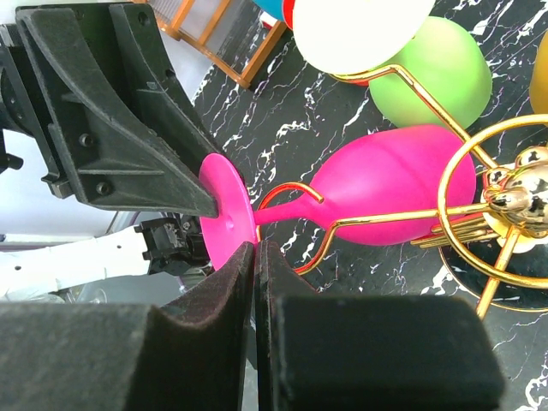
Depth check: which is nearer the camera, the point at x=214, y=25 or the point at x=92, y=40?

The point at x=92, y=40.

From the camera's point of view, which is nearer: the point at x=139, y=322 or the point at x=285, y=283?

The point at x=139, y=322 is the nearer one.

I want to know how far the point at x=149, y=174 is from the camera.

184 millimeters or so.

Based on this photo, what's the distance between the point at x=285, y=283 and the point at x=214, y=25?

699 millimeters

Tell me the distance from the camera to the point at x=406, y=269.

Maybe 428 millimeters.

